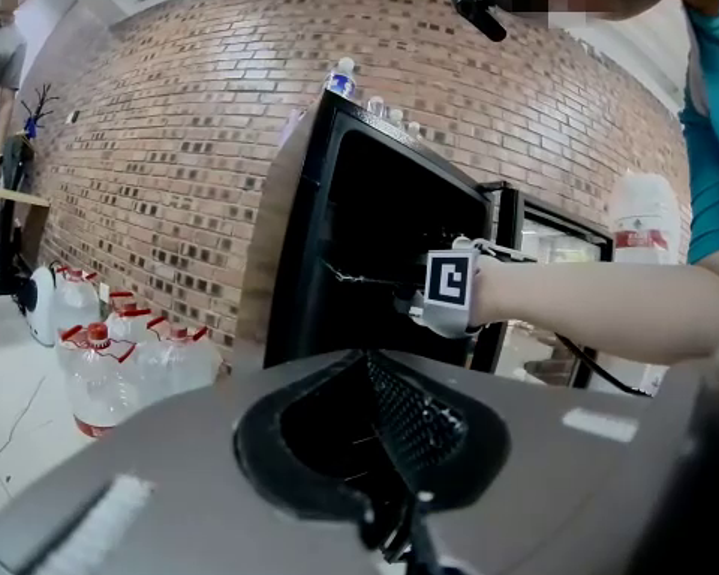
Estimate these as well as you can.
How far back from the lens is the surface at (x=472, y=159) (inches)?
~27.8 inches
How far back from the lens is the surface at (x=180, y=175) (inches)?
~29.5 inches
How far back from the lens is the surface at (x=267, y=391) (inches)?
~2.9 inches
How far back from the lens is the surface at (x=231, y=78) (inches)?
~27.1 inches
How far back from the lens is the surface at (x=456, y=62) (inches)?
~25.7 inches
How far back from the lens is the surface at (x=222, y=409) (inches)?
~2.4 inches
